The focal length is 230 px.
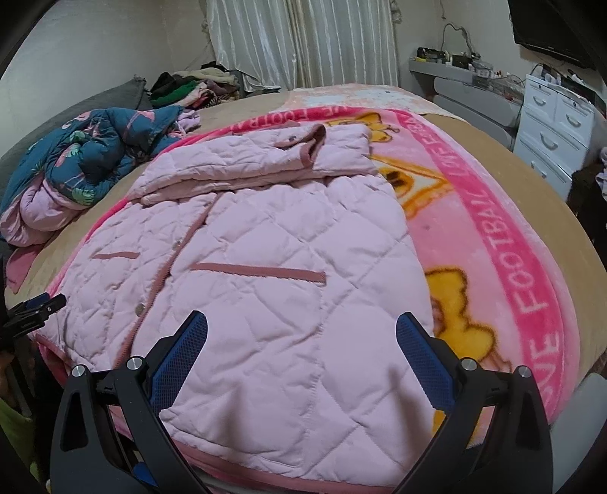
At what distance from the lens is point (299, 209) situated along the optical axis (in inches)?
11.28

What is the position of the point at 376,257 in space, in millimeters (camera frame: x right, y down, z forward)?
(68, 7, 205)

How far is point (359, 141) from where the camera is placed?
36.9cm

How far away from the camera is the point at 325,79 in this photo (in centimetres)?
219.6

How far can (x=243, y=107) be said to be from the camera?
1.204 m

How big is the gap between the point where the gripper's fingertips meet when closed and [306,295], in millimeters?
59

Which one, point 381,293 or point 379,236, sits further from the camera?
point 379,236

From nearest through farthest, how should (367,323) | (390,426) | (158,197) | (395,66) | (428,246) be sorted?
(390,426) < (367,323) < (428,246) < (158,197) < (395,66)

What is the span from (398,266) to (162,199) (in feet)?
1.380

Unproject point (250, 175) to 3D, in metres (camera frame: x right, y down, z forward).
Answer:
(-0.080, -0.115, 0.343)

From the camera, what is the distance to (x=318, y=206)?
284mm

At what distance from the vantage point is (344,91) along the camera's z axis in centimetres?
117.2

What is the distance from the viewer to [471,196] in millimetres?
298

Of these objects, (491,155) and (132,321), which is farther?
(491,155)

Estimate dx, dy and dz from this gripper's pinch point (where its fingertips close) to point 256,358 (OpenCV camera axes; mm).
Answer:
(-33, 41, 22)

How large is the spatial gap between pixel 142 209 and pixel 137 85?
214.5 cm

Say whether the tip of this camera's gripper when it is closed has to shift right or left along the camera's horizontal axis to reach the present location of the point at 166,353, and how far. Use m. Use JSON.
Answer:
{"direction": "left", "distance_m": 0.053}

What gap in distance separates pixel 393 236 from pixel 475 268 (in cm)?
10.9

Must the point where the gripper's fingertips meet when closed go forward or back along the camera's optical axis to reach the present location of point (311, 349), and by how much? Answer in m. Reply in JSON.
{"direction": "forward", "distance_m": 0.026}

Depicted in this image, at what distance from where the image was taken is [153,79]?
1714 millimetres

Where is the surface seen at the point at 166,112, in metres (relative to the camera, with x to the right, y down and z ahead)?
(-0.649, -0.655, 0.835)

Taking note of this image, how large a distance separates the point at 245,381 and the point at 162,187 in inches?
15.55

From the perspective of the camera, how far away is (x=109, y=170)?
0.706 meters

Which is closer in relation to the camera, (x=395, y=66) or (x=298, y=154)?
(x=298, y=154)

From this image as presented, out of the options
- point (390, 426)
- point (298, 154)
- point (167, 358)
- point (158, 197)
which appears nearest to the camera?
point (167, 358)

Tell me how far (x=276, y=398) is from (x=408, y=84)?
10.498 feet

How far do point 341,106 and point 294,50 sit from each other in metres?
2.167
